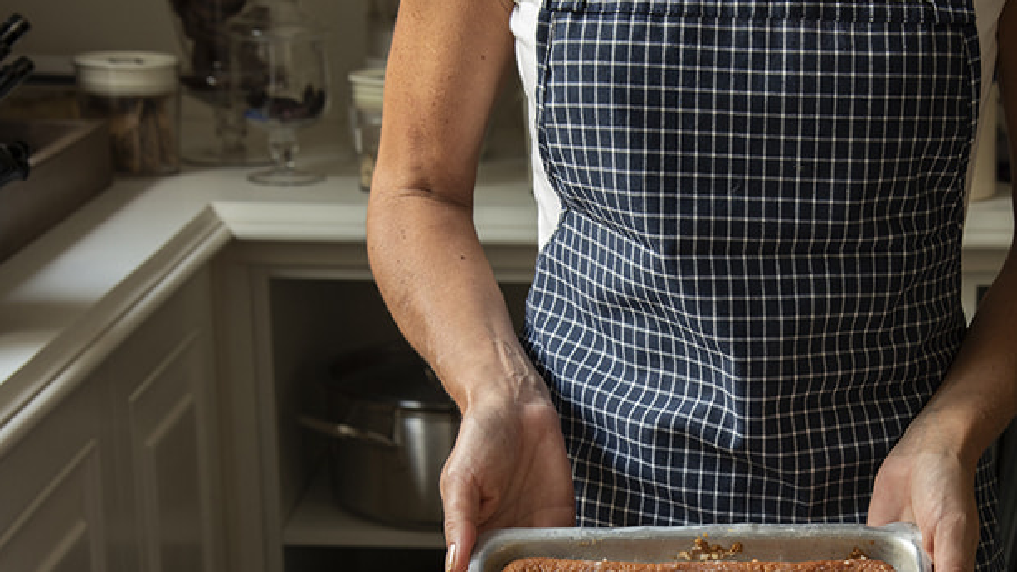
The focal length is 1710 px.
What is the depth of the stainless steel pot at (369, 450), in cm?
218.2
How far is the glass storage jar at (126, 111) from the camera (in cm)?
215.8
